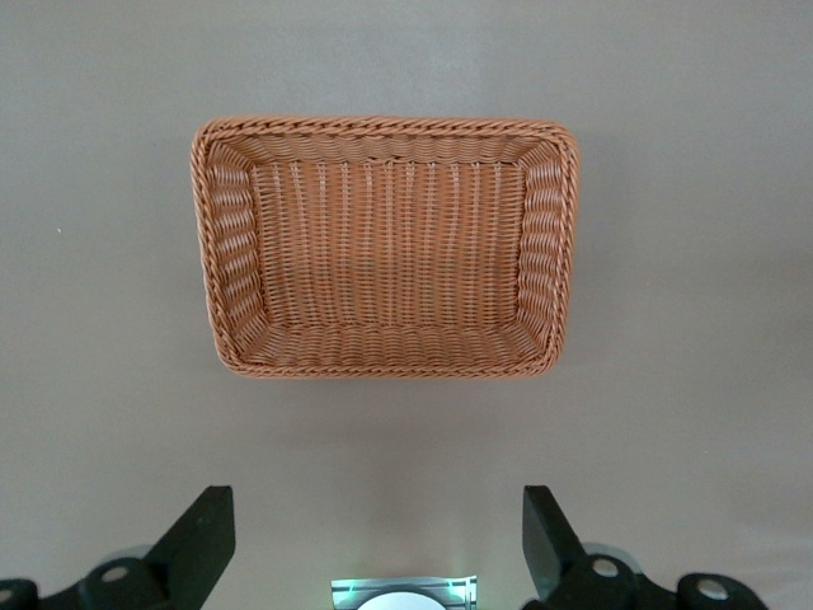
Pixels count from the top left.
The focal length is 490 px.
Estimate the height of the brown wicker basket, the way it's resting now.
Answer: I'd say 0.064 m.
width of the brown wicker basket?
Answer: Best guess: 0.240 m.
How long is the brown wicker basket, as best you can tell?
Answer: I make the brown wicker basket about 0.340 m.
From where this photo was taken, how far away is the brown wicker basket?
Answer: Somewhere near 0.510 m.
